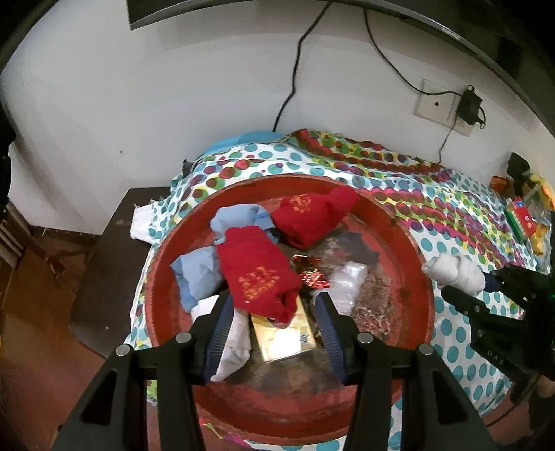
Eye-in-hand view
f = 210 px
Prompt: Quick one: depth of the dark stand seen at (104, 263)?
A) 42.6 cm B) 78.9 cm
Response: A) 42.6 cm

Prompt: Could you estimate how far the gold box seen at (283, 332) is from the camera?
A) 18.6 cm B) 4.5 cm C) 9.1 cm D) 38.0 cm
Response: A) 18.6 cm

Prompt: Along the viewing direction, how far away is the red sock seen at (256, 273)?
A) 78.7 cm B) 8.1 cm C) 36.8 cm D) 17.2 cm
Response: D) 17.2 cm

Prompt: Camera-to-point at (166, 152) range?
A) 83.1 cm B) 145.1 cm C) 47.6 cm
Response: C) 47.6 cm

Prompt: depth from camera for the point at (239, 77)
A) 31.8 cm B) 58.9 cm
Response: A) 31.8 cm

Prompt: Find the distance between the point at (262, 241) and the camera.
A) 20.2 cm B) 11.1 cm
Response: A) 20.2 cm

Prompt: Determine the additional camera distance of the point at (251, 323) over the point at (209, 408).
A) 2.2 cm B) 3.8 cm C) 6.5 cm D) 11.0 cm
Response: C) 6.5 cm

